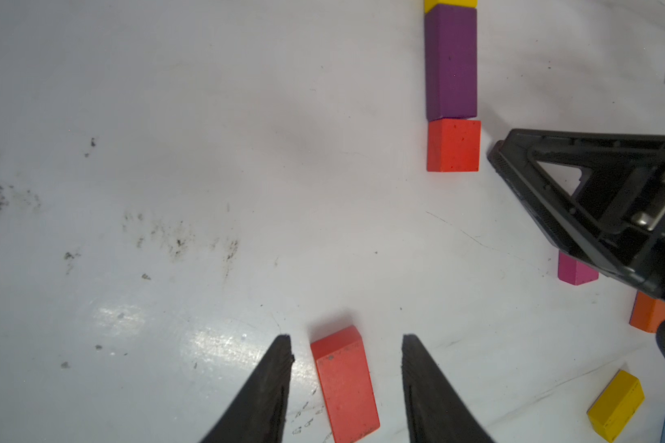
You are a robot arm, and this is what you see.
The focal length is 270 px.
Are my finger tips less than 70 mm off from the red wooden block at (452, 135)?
no
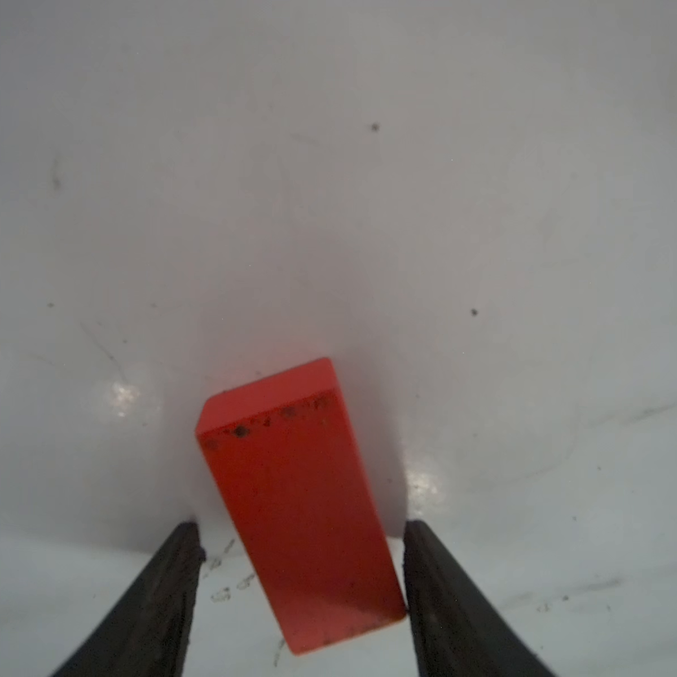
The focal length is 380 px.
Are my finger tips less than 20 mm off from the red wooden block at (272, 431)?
no
